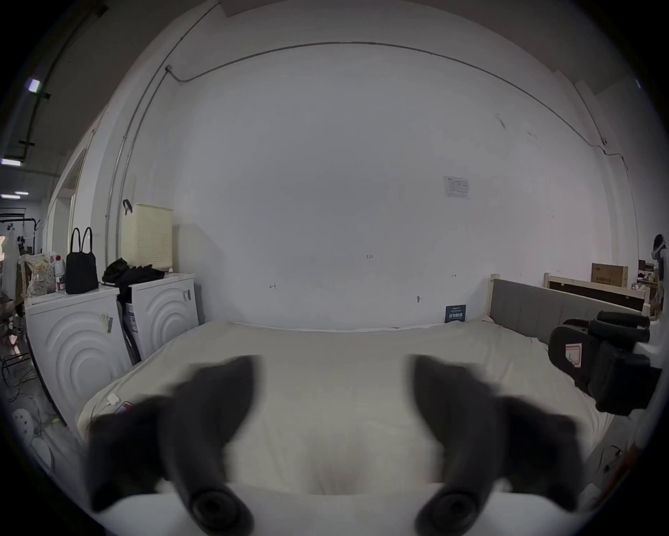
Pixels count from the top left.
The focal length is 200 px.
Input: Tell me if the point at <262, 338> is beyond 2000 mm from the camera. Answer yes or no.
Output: No
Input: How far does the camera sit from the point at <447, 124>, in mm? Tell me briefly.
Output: Looks like 1146 mm.
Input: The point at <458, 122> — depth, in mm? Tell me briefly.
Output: About 1136 mm.
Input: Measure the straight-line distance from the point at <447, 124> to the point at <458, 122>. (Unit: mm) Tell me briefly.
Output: Somewhere around 130 mm.
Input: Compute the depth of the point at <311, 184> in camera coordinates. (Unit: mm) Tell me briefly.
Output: Depth: 1243 mm.
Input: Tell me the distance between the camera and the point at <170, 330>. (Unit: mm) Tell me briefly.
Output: I'd say 917 mm.
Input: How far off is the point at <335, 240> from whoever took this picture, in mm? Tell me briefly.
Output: 1261 mm.
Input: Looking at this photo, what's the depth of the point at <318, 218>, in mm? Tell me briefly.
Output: It's roughly 1256 mm from the lens.
